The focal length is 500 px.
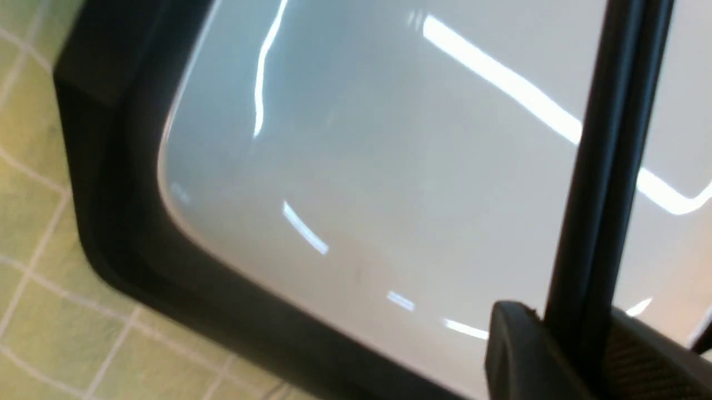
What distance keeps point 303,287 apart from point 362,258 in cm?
2.9

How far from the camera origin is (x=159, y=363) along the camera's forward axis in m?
0.229

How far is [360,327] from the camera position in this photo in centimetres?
22.3

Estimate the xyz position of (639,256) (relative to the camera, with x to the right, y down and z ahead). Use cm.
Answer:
(12.1, 2.1, 22.3)

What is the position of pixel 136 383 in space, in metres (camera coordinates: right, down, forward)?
(-0.105, 0.079, 0.231)

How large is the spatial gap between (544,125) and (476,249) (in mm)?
59

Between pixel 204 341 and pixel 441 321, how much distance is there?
106 mm

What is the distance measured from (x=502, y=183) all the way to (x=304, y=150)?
0.278 feet

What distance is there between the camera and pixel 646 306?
228mm

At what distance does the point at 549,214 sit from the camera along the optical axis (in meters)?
0.218

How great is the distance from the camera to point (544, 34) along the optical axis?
0.665 ft

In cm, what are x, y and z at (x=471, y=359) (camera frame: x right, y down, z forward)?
(4.8, 6.8, 23.0)

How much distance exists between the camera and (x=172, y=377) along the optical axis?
0.757ft

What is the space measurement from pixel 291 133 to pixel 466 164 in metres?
0.074

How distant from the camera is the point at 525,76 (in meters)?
0.207

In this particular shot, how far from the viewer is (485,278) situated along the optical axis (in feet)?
0.729

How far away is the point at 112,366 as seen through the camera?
227 millimetres

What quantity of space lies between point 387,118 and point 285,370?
0.386 feet
